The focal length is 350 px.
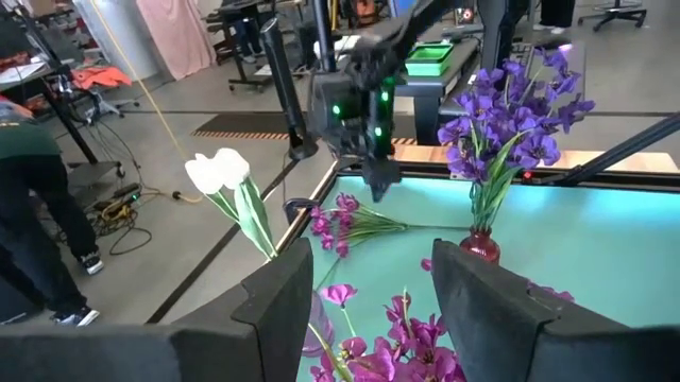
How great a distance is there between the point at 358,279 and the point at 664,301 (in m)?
0.450

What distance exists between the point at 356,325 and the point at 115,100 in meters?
5.341

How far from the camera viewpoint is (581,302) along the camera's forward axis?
506 mm

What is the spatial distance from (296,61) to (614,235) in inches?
180.46

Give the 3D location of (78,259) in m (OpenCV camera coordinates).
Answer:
(-1.589, 0.392, 2.042)

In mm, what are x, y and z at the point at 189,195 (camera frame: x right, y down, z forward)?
(-1161, 12, 2597)

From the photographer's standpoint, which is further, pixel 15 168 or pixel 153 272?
pixel 153 272

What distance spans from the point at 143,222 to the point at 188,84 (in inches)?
126.39

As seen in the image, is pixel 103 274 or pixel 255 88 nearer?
pixel 103 274

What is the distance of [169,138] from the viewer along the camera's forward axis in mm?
3545

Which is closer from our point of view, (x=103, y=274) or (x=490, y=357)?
(x=490, y=357)

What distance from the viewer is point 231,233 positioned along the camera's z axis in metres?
2.159

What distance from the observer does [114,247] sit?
7.423 feet

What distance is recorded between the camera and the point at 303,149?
2.765 metres

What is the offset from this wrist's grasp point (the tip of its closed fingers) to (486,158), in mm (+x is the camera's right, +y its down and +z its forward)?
(157, -61, 292)

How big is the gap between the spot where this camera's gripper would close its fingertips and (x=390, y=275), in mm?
524

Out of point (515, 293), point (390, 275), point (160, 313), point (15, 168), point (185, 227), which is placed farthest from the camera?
point (185, 227)

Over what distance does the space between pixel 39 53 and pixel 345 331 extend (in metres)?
3.095

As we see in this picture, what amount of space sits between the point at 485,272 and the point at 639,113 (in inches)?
124.28

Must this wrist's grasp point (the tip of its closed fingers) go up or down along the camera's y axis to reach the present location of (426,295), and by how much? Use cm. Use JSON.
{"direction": "down", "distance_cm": 14.8}

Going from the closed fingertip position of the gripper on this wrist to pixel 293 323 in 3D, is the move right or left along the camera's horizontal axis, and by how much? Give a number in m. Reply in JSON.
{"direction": "left", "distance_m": 0.022}

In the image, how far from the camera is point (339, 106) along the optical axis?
1.682ft

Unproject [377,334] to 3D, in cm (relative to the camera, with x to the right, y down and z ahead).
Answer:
(5.3, 21.5, 52.4)

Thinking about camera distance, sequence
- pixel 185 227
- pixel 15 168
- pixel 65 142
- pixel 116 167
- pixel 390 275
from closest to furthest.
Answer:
pixel 390 275, pixel 15 168, pixel 185 227, pixel 116 167, pixel 65 142

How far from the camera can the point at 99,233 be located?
2414mm

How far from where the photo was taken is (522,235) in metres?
0.625

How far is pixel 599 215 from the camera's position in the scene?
0.624 meters
